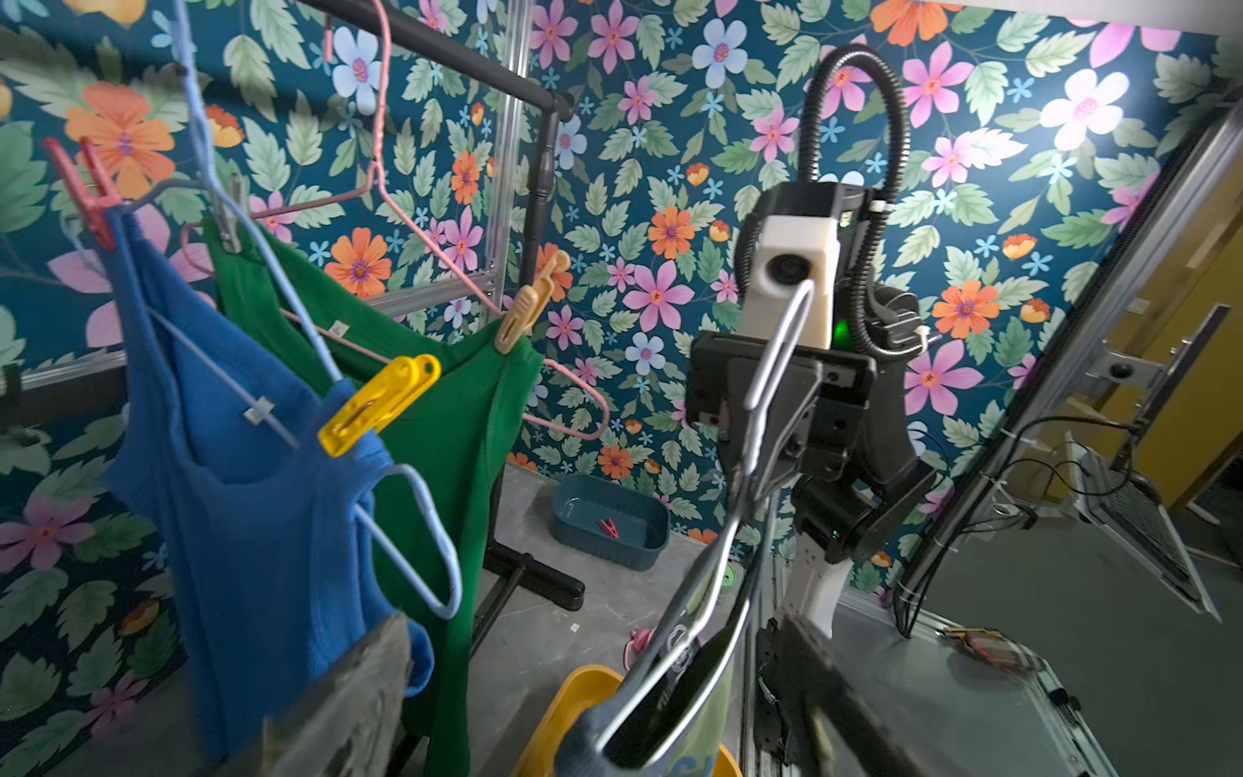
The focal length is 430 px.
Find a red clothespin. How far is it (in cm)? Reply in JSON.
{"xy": [92, 203], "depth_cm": 25.6}
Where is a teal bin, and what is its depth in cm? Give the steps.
Position in the image: (589, 500)
Edge pixels: (553, 499), (667, 542)
Size in the image = √((667 − 553)² + (542 − 499)²) = 122 px
Physical size ≈ 26.2 cm
Depth = focal length × physical size ÷ size in the image = 430 × 26.2 ÷ 122 = 92.3 cm
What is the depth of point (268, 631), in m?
0.296
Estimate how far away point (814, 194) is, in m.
0.198
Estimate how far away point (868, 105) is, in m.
0.692
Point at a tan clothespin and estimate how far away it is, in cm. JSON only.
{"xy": [533, 298], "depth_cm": 27.6}
